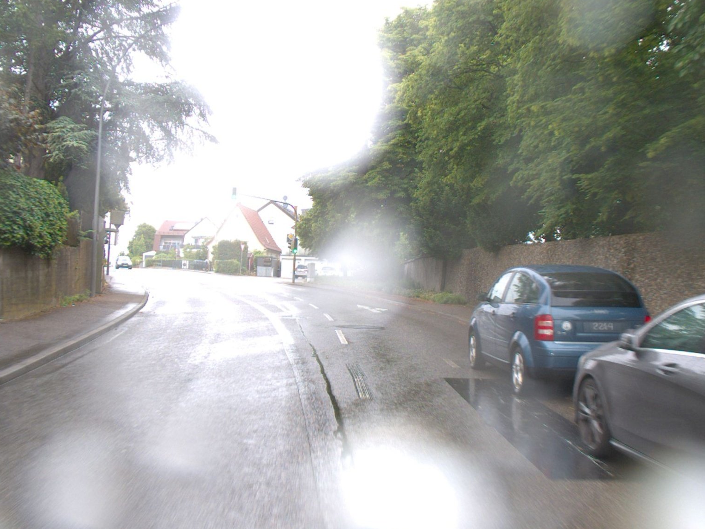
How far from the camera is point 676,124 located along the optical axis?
483 inches

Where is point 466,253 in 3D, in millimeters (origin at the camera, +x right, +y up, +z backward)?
(5039, 474, -33018)

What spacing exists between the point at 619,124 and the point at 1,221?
1225 centimetres

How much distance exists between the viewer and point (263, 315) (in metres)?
21.4

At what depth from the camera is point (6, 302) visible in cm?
1570

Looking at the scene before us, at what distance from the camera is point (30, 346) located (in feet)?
40.3

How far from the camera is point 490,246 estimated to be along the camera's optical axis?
2710cm

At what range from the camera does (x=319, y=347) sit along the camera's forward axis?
13.4 meters

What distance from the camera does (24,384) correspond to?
9.36 m

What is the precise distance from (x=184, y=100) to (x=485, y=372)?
19497mm

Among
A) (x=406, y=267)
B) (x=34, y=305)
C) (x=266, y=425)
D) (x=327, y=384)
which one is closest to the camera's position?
(x=266, y=425)

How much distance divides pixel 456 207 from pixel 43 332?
71.3 feet

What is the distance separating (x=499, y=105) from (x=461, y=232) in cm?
1017

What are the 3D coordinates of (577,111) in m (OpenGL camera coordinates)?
(3.90, 2.52, -13.00)

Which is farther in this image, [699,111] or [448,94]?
[448,94]

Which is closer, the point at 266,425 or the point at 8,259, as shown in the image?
the point at 266,425

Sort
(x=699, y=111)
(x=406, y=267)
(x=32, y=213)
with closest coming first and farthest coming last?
(x=699, y=111) < (x=32, y=213) < (x=406, y=267)

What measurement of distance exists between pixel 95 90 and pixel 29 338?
15511 mm

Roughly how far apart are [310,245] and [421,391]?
54.3 metres

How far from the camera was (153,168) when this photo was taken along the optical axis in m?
28.4

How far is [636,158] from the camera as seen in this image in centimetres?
1349

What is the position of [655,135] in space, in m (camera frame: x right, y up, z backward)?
(5.08, 2.06, -12.60)

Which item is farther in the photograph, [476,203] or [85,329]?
[476,203]
